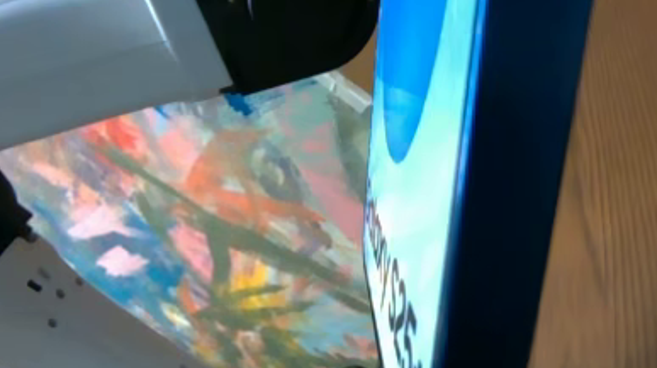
**Of the surface at (596, 282) and the surface at (571, 39), which one is farther from the camera?**
the surface at (596, 282)

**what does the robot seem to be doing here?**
handling or reaching for a box

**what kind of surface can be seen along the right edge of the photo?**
it's a brown surface with a wood grain look.

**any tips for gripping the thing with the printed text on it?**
grip it gently by its opposite sides so it doesn't get crushed or slip.

**The surface at (92, 161) — depth?**
1069 millimeters

**Where along the depth axis is the spot near (481, 180), counting from the camera?**
43 millimeters

**Which one is less deep in the scene, the surface at (471, 287) or the surface at (90, 221)?**
the surface at (471, 287)

